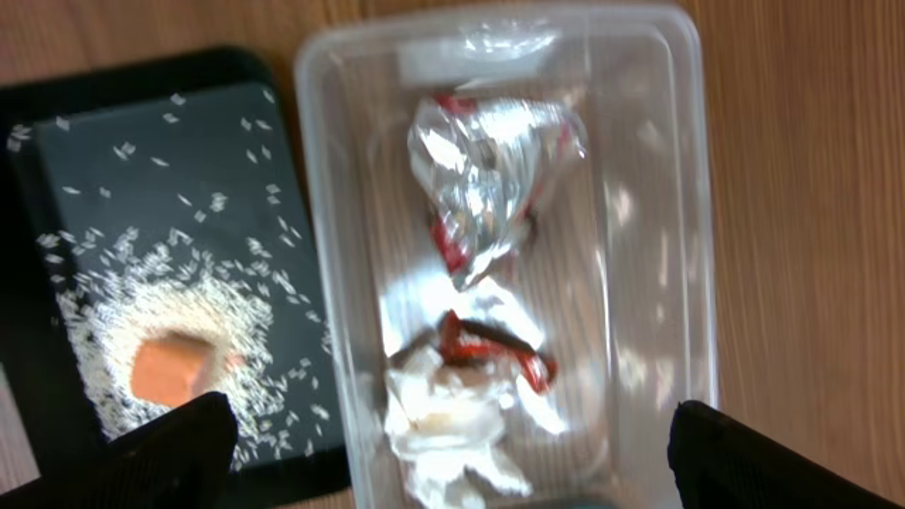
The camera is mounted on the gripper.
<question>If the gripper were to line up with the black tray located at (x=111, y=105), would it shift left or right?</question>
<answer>left</answer>
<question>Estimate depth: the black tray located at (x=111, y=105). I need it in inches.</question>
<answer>11.0</answer>
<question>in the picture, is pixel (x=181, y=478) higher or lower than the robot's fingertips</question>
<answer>lower</answer>
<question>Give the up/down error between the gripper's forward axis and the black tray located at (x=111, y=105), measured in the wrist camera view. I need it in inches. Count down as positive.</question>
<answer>-1.3</answer>
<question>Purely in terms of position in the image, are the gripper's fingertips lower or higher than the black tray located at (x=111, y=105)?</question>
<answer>lower</answer>
